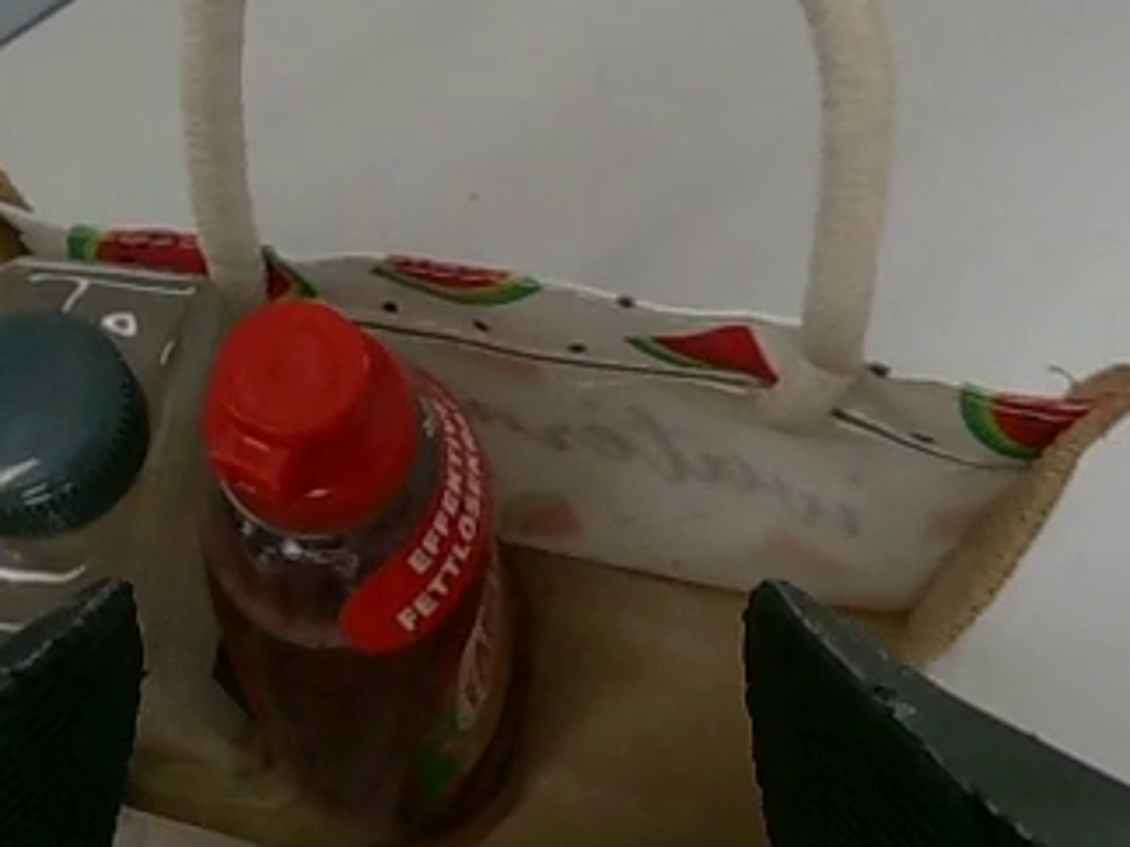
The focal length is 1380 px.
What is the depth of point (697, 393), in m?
0.26
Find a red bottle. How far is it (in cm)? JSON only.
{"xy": [334, 463], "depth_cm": 19.3}
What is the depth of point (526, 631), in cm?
36.7
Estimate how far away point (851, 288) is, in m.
0.21
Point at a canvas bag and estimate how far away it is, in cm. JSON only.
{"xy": [893, 533], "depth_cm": 28.6}
